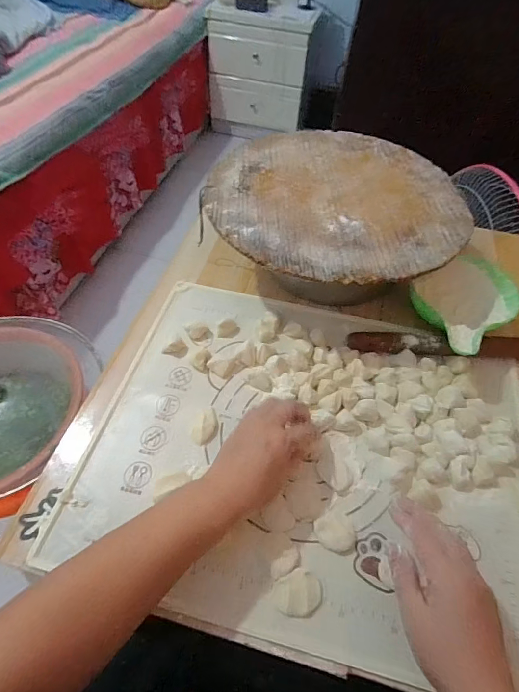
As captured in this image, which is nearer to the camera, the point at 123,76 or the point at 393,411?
the point at 393,411

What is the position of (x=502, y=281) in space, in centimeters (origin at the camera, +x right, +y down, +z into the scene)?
(35.0, -9.3, 54.9)

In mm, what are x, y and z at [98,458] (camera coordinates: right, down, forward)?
(-182, 127, 432)

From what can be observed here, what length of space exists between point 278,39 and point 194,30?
353mm

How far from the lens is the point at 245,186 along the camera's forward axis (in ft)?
1.77

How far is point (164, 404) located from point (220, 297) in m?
0.20

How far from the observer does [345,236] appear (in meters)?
0.48

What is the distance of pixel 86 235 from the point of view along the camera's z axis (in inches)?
48.09

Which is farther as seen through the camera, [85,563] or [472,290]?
[472,290]

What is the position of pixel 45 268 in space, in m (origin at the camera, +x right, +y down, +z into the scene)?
(-0.605, -0.218, 1.080)

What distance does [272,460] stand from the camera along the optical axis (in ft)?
1.17

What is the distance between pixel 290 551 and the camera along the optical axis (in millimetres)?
377

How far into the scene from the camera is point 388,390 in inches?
18.83

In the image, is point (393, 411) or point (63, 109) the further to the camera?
point (63, 109)

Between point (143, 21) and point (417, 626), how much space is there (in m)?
1.96

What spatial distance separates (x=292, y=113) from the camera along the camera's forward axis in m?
1.80

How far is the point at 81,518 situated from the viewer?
0.39 m

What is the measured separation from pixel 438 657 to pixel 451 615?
3.0cm

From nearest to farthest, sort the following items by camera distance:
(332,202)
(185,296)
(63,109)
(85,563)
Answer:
(85,563)
(332,202)
(185,296)
(63,109)

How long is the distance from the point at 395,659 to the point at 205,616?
17.0 centimetres

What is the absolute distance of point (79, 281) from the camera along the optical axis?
130.8 cm

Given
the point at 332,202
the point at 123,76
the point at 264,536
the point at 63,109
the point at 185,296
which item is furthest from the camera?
the point at 123,76

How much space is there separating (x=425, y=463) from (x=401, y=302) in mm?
248
